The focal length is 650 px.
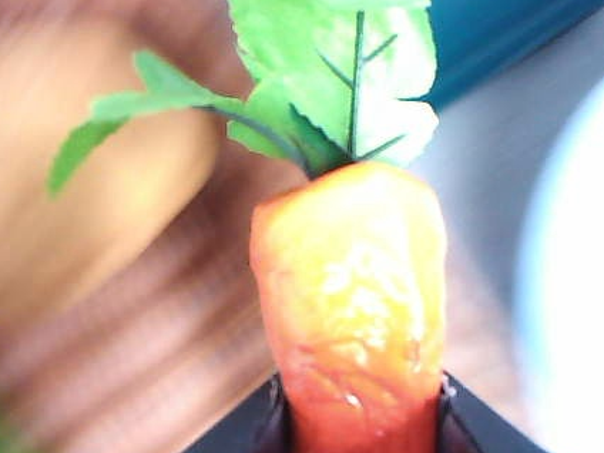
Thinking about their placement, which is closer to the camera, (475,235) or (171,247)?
(171,247)

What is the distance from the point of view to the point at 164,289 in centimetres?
23.9

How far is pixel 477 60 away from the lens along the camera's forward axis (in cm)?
28.0

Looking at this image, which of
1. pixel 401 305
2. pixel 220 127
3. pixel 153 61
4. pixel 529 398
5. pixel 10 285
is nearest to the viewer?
pixel 401 305

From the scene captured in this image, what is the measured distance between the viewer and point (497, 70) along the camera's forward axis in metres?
0.28

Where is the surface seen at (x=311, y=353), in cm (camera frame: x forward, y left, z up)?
(11.6, -0.2, -2.3)

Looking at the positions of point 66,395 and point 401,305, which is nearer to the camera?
point 401,305

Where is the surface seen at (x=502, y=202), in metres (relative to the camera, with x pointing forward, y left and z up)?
(0.278, -0.088, 0.010)

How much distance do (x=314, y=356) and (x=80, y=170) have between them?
11.6 centimetres

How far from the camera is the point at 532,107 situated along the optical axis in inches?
11.25

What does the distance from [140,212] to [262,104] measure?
0.10m

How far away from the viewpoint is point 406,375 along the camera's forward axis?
0.12m

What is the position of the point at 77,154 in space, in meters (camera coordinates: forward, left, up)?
(0.164, 0.054, 0.017)

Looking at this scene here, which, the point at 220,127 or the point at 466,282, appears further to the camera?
the point at 466,282

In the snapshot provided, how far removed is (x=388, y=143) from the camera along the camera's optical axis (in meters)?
0.12

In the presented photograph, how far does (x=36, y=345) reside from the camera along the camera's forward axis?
23.3 centimetres

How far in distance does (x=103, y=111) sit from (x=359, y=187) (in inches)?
2.28

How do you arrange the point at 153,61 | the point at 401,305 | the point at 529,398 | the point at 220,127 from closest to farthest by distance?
the point at 401,305 → the point at 153,61 → the point at 220,127 → the point at 529,398

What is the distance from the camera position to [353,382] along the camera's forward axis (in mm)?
115

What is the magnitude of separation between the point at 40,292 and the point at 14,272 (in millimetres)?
11

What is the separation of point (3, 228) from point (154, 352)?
0.07 m

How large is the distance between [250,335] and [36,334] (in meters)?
0.07

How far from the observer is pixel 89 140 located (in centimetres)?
15.8
